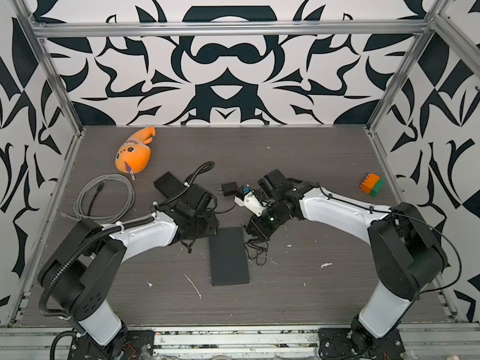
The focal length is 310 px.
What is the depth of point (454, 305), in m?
0.865
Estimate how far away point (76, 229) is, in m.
0.493
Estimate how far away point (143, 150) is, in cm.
105.2
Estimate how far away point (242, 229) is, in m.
0.921
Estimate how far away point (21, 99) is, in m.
0.927
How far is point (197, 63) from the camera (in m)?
1.080
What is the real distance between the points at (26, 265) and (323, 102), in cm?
116.5
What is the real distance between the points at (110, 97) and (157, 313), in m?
0.778
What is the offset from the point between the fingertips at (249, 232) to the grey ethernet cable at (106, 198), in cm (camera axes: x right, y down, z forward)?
-45.8, -8.4, 11.4
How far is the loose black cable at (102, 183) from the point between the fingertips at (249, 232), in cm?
51.8
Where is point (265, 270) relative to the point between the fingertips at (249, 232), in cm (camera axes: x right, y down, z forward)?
4.1, 9.8, -4.0
